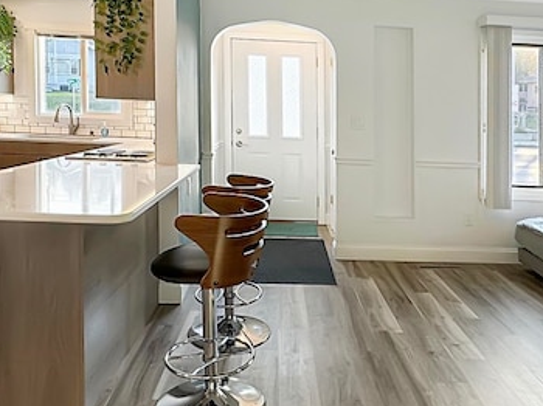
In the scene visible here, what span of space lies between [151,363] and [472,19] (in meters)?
4.18

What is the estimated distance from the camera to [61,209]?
2.40m

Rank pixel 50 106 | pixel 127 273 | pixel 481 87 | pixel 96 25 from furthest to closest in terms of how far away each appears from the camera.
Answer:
pixel 50 106
pixel 481 87
pixel 96 25
pixel 127 273

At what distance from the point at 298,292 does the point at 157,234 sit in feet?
3.64

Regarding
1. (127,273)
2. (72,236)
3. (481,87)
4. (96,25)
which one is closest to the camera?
(72,236)

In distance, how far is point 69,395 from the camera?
278 cm

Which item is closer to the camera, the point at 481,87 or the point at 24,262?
the point at 24,262

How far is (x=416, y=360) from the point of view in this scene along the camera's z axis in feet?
11.5

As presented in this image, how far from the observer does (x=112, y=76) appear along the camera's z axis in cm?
449

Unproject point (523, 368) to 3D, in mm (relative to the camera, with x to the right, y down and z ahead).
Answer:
(1255, 822, 3372)

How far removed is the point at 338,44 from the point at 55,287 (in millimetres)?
3878

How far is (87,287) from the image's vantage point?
2831 mm

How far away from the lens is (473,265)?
19.6ft

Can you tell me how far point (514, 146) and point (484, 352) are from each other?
3.04 metres

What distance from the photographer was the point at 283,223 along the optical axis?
818 centimetres

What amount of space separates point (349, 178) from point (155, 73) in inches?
87.8

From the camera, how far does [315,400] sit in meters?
2.98

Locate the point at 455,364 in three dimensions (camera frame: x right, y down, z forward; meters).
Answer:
(0.92, 0.82, 3.43)

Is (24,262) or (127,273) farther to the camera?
(127,273)

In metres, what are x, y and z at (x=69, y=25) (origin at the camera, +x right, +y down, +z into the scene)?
(-2.04, -1.80, 7.29)

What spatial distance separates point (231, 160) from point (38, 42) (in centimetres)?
242

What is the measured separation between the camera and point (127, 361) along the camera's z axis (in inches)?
136

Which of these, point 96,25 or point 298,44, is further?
point 298,44
